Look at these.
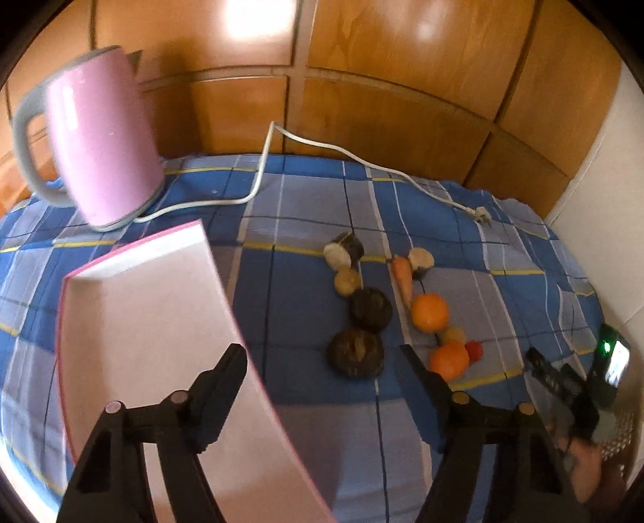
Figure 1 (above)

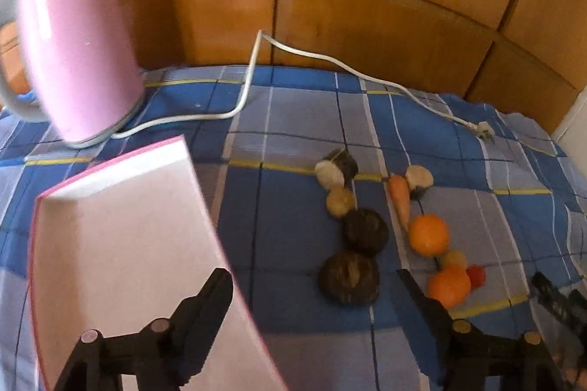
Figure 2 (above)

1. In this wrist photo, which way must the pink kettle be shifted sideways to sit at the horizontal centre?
right
